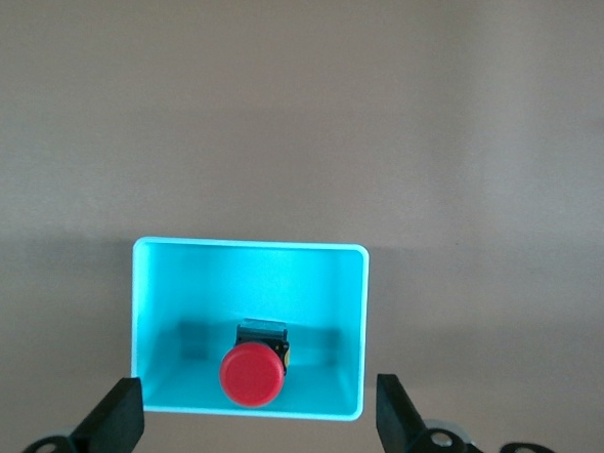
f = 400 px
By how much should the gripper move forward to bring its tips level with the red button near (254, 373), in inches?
2.6 inches
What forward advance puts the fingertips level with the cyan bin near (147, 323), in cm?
9.1 centimeters
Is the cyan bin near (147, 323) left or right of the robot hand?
left
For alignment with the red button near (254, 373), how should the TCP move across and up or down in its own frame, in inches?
0.3 inches to the left / 1.0 inches down
